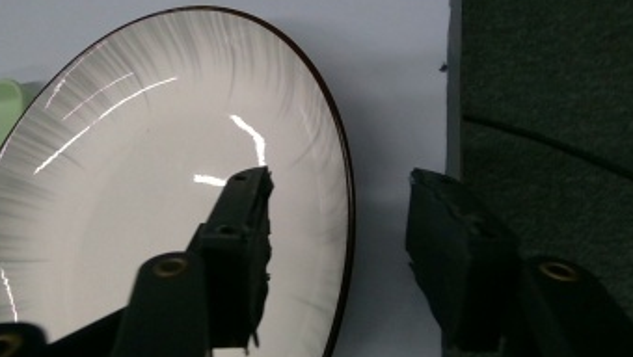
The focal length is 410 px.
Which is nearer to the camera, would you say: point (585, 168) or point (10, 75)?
point (10, 75)

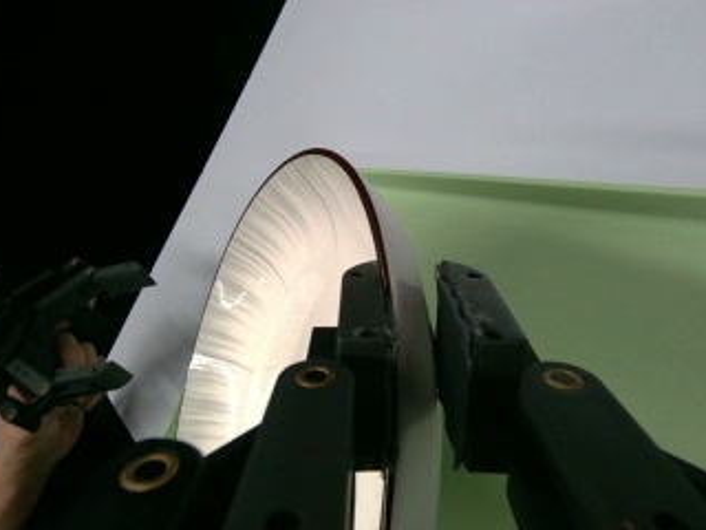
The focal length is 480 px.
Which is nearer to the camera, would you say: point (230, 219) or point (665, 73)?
point (665, 73)

